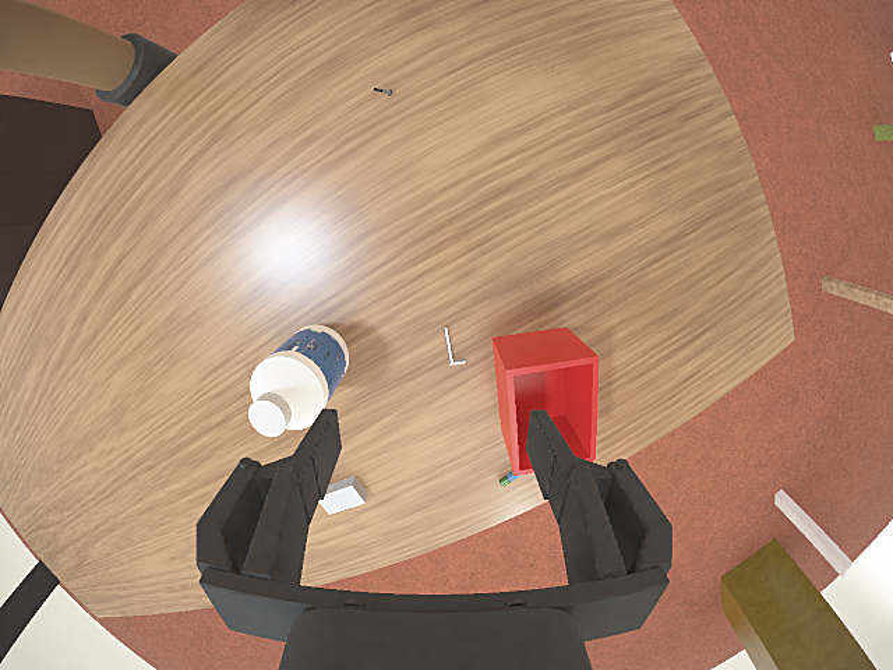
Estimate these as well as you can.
> How far do the arm's fingertips sit from the block? (in cm)
31 cm
> State the lateral offset of the bottle with respect to the gripper tips. (in cm)
10 cm to the left
> How far in front of the tool tip does the bin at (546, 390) sit along the gripper's axis, ignoring sideways offset? (in cm)
22 cm
